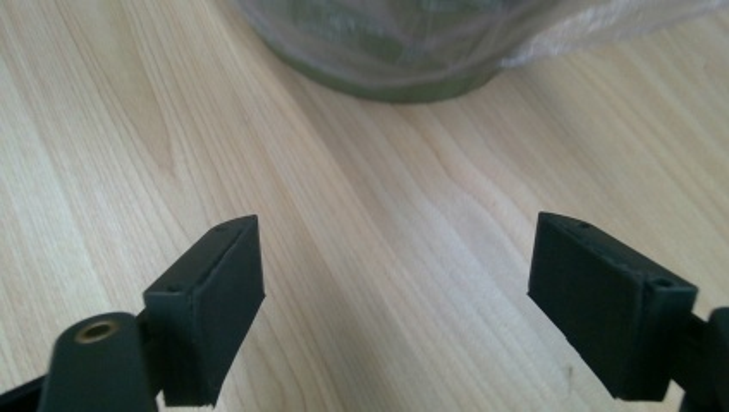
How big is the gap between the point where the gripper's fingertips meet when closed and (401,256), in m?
0.049

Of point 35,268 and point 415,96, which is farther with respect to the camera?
point 415,96

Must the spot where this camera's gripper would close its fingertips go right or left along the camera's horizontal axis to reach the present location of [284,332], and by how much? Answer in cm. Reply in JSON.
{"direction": "left", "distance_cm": 3.9}

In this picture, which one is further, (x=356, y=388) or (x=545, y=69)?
(x=545, y=69)

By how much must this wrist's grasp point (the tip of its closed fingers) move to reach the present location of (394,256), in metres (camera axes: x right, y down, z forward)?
(0.004, 0.015, 0.046)

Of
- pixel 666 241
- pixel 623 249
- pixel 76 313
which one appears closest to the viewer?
pixel 623 249

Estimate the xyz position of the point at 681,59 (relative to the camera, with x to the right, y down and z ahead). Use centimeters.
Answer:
(19.1, -8.8, 22.4)

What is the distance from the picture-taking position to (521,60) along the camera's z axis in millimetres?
200

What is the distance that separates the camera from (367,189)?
0.166 meters

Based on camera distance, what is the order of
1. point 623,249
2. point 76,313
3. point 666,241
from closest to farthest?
point 623,249 < point 76,313 < point 666,241

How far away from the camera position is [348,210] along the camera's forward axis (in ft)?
0.532

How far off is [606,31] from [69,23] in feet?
0.903

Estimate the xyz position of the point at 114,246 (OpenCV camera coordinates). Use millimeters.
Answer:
(-96, 16, 144)

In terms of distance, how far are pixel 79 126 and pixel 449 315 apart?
0.569ft

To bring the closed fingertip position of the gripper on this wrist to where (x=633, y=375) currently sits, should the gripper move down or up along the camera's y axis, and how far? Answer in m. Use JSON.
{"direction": "down", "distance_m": 0.024}

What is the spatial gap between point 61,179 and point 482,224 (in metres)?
0.177

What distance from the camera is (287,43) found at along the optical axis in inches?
6.95

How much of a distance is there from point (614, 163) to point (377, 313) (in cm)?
14.5

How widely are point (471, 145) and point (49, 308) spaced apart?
185 millimetres

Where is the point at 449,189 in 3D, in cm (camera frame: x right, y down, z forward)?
(3.9, -0.7, 17.2)

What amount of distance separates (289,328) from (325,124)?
9.1cm

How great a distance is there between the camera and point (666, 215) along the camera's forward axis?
0.607 ft

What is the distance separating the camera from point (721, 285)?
0.579 feet

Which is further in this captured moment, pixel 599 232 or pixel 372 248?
pixel 372 248

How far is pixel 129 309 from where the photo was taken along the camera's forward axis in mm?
137

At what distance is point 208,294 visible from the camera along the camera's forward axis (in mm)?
67

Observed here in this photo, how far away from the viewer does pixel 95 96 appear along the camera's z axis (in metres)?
0.161
